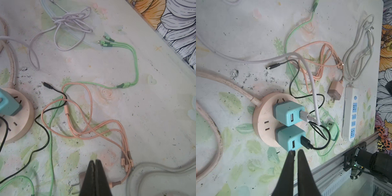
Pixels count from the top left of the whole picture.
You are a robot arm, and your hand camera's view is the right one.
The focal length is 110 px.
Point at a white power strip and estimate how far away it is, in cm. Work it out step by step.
Pixel: (351, 115)
Edges: (348, 140), (353, 87)
Apparent span = √((353 − 348)² + (140 − 87)²) = 53 px
Actual span ≈ 18.4 cm
Distance from the camera = focal length × actual span / apparent span = 110 × 18.4 / 53 = 38.2 cm
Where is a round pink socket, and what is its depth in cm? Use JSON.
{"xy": [262, 122], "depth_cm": 19.5}
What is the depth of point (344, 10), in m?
0.383
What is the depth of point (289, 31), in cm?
25.2
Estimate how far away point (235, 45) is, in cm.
18.9
